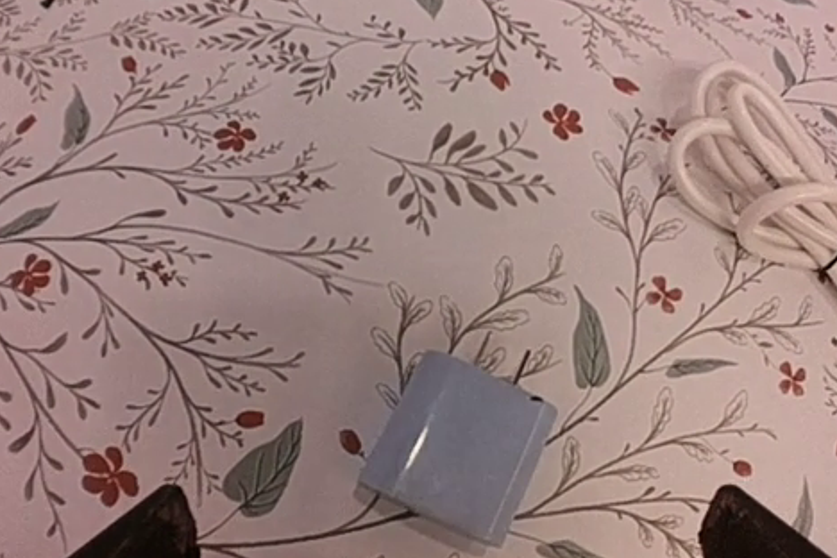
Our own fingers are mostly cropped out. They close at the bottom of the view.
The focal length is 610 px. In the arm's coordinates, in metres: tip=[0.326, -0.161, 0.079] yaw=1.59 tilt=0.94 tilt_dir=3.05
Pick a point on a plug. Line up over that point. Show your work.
Plug: pixel (456, 446)
Spot straight below the gripper: (409, 529)
Error right in the image ≈ 0.009 m
Error up in the image ≈ 0.022 m
Image right, in the arm's axes = (cos(yaw), sin(yaw)) = (cos(1.59), sin(1.59)) = (-0.019, 1.000)
Image up, in the arm's axes = (-sin(yaw), cos(yaw)) = (-1.000, -0.019)
Move = error right × image right + error up × image up = 0.009 × (-0.019, 1.000) + 0.022 × (-1.000, -0.019) = (-0.022, 0.009) m
Goal = tip + move = (0.326, -0.161) + (-0.022, 0.009) = (0.304, -0.152) m
Distance to move = √((-0.022)² + 0.009²) = 0.024 m
Lined up before moving (within 0.02 m)? 0.024 ≥ 0.02, so no
